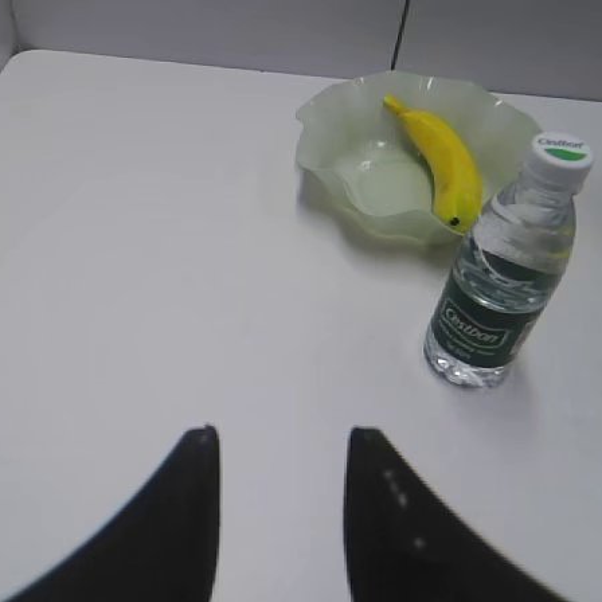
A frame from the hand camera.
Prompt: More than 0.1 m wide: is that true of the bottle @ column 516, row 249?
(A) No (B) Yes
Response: (A) No

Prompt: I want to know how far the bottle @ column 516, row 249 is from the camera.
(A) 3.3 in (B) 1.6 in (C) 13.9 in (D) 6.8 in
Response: (C) 13.9 in

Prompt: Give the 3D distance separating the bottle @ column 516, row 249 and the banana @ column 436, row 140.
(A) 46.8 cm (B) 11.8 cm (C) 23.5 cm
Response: (C) 23.5 cm

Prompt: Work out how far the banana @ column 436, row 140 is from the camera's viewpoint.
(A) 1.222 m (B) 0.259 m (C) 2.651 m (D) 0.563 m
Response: (D) 0.563 m

